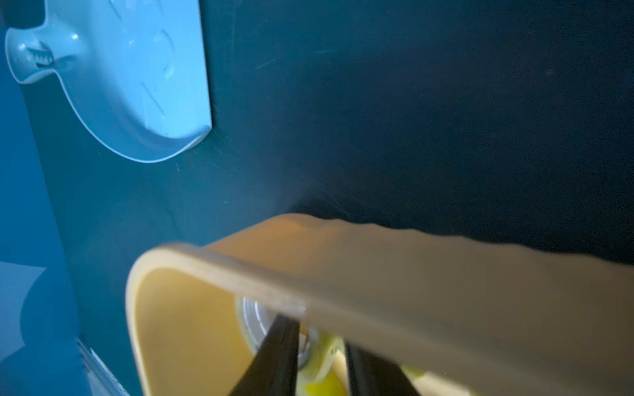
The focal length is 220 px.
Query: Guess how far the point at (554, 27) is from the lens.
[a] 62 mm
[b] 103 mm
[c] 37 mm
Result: [a]
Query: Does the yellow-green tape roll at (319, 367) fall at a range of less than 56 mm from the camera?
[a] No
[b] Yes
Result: [a]
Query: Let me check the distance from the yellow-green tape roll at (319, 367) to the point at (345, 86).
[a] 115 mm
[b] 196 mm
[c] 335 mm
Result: [a]
